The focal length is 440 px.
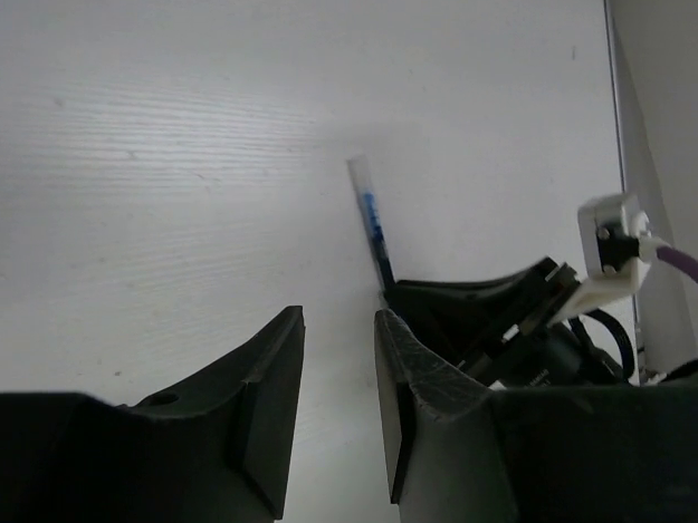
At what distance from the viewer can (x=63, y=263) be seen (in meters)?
0.229

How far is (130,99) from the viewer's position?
0.250 meters

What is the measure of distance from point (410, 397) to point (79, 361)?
222 millimetres

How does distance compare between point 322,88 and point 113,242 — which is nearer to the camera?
point 113,242

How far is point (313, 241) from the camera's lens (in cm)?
31.6

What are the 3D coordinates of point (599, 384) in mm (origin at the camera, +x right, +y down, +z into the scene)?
(149, 73, 256)

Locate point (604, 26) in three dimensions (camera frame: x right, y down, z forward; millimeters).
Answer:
(348, -321, 588)

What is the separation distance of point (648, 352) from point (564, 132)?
395 mm

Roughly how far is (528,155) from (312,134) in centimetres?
27.2

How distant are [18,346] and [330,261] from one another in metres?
0.189

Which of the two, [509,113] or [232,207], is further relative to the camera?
[509,113]

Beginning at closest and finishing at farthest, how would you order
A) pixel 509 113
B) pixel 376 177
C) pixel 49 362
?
pixel 49 362 → pixel 376 177 → pixel 509 113

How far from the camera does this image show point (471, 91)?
1.384 ft

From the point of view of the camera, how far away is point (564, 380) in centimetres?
25.5

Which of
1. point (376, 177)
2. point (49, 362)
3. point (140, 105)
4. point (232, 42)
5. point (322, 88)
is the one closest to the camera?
point (49, 362)

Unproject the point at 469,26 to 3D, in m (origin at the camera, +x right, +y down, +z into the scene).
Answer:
(0.117, -0.229, 0.423)

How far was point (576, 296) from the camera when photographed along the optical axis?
244 mm

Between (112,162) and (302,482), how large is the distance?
24.0 centimetres

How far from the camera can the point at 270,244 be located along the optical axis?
0.297 metres

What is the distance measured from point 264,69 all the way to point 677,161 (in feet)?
2.025

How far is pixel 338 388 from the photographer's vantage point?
32.3 cm

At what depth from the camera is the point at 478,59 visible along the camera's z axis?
429mm

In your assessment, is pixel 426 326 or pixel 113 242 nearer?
pixel 113 242
